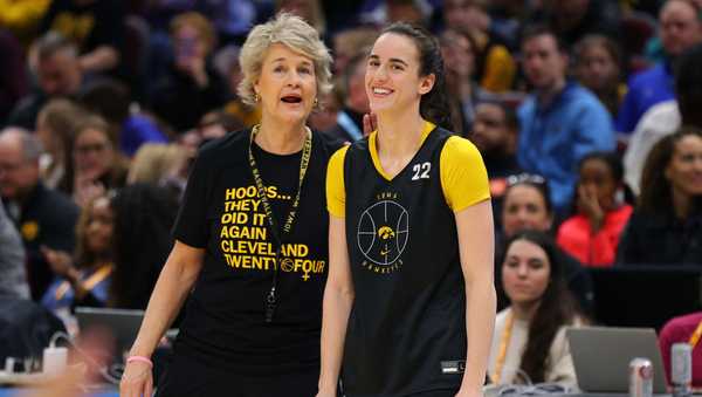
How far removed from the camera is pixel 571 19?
22766 millimetres

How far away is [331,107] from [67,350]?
471 centimetres

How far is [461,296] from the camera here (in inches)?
314

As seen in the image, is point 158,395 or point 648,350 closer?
point 158,395

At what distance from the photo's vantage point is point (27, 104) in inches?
899

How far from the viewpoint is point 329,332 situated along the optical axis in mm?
8203

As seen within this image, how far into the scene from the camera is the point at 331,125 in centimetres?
1611

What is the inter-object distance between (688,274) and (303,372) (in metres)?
4.83

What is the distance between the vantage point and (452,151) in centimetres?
800

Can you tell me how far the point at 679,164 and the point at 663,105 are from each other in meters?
2.83

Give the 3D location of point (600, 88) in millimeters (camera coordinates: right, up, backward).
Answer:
(1864, 821, -20828)

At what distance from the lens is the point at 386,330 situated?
794 centimetres

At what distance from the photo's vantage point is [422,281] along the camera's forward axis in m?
7.92

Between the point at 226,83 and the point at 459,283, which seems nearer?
the point at 459,283

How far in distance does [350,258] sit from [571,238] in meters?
8.52

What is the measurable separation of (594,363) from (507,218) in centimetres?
497

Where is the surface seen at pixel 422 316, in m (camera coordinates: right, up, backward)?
(0.20, -0.33, -7.90)

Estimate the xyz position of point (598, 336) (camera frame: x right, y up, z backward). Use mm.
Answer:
(1008, -563, -11375)

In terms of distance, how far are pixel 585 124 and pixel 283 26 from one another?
973cm

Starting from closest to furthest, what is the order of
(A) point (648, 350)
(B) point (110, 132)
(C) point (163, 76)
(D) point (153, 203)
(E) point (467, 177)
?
(E) point (467, 177) → (A) point (648, 350) → (D) point (153, 203) → (B) point (110, 132) → (C) point (163, 76)

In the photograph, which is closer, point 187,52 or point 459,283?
point 459,283

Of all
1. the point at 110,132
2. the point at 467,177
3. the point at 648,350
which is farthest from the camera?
the point at 110,132

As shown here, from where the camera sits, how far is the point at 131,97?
24.6 metres
